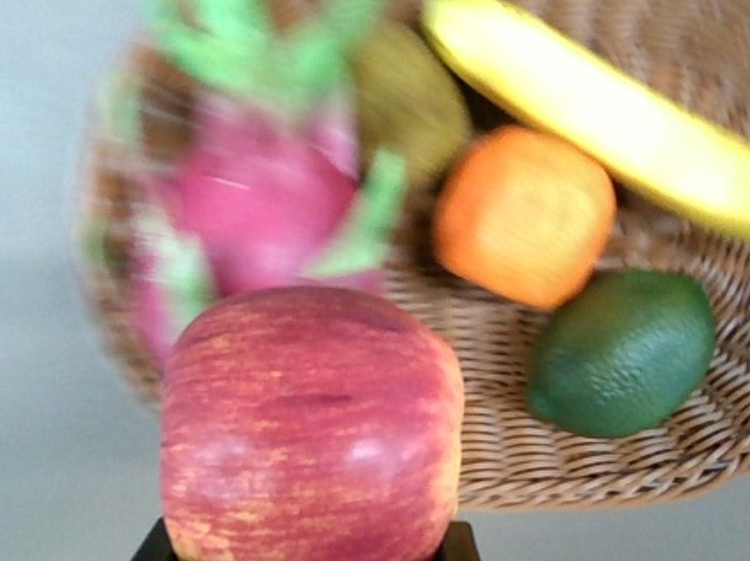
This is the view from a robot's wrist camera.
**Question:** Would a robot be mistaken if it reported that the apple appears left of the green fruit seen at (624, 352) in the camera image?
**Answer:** No.

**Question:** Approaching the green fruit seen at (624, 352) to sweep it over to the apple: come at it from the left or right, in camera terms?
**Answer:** Right.

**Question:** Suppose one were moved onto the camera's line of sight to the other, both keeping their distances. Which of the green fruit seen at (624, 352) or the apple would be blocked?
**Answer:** The green fruit.

